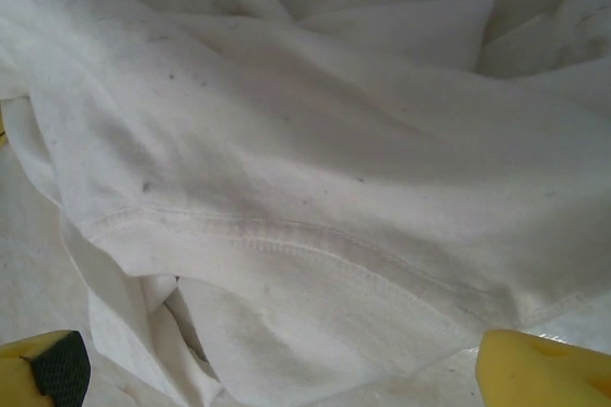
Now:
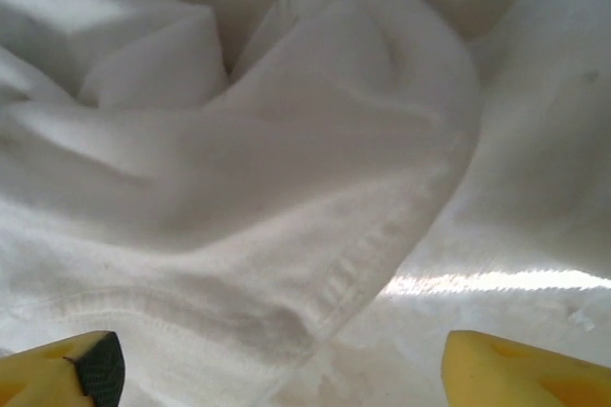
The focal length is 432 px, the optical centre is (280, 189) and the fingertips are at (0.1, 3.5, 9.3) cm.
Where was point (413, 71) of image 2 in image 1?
out of view
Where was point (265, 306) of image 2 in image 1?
[487, 282]
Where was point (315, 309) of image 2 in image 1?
[538, 297]
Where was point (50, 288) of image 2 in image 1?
[236, 206]
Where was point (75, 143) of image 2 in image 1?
[339, 71]
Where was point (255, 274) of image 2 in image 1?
[487, 250]
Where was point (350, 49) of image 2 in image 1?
out of view
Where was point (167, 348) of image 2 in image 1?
[354, 295]
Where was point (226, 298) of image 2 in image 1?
[446, 265]
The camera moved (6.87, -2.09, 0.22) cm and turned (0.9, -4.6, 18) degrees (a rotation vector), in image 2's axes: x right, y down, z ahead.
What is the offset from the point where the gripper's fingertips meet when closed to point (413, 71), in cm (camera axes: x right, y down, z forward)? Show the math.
Same point in image 1: out of view, so can't triangulate
Depth by eye ≈ 9.4 cm
Right of the camera = (x - centre x) · depth / focal length = (413 - 280) · 9.4 / 432 = 2.9 cm
Down from the camera = (y - centre y) · depth / focal length = (71 - 189) · 9.4 / 432 = -2.6 cm
From the fingertips = (right, down, depth) - fingertips = (2.9, -2.6, 9.4) - (0.1, 3.5, 9.3) = (2.8, -6.1, 0.1) cm
Between the fingers? no
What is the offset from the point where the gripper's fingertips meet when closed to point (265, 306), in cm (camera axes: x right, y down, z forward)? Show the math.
Same point in image 1: (487, 282)
Lens distortion: small
Without the rotation = (487, 282) rotated by (-0.9, 4.6, -18) degrees = (553, 216)
Shift in x = 553 - 265 = 288 px
Pixels from centre = 553 - 280 = 273 px
Depth = (focal length · move right - pixels from centre · move ahead) / shift = (432 · 6.87 - 273 · 0.22) / 288 = (2967.84 - 60.06) / 288 = 2907.78 / 288 = 10.1 cm
Right of the camera = (x - centre x) · depth / focal length = (265 - 280) · 10.1 / 432 = -0.4 cm
Down from the camera = (y - centre y) · depth / focal length = (306 - 189) · 10.1 / 432 = 2.7 cm
From the fingertips = (right, down, depth) - fingertips = (-0.4, 2.7, 10.1) - (0.1, 3.5, 9.3) = (-0.5, -0.8, 0.8) cm
Between the fingers? maybe
